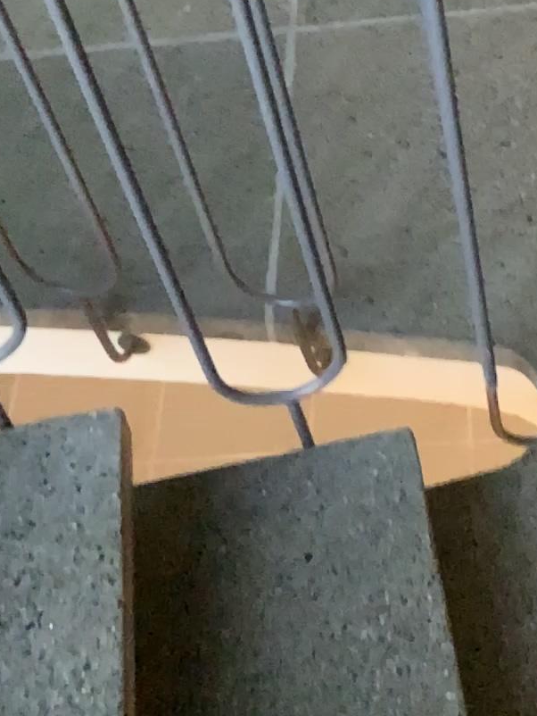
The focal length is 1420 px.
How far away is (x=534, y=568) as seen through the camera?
5.39 ft

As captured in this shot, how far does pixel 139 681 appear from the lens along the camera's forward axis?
1.53 meters

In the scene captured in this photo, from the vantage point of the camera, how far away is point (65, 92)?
2.14 meters

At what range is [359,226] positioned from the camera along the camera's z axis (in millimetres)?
1981

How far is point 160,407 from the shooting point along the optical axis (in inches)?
80.4

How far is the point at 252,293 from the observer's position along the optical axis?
1989 millimetres

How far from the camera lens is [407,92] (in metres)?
2.11

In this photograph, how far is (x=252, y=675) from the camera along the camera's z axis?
1.50 metres

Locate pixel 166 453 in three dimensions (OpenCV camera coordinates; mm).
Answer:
(-137, 127, 1998)

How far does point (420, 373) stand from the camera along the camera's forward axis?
6.14 feet
